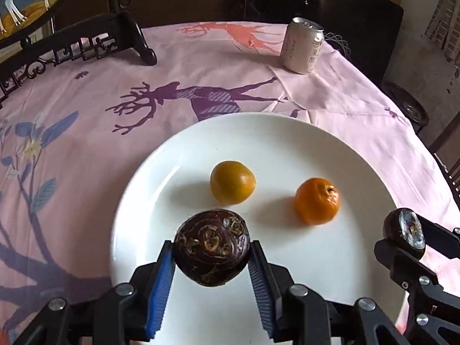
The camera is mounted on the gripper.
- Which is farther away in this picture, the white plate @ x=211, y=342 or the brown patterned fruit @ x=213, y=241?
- The white plate
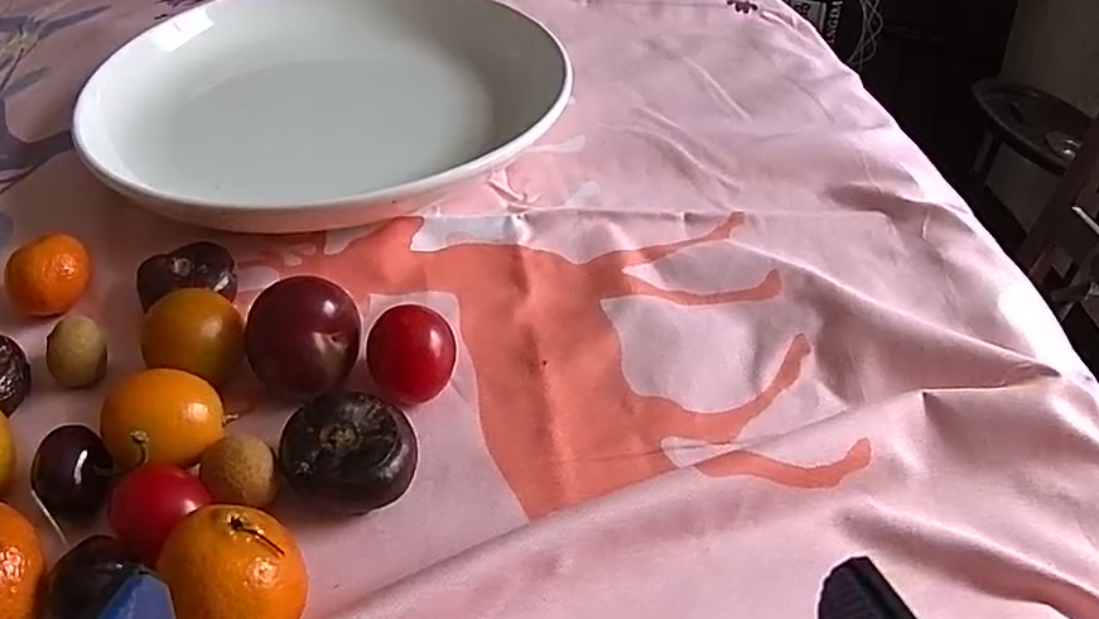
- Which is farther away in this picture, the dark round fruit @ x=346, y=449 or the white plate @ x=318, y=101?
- The white plate
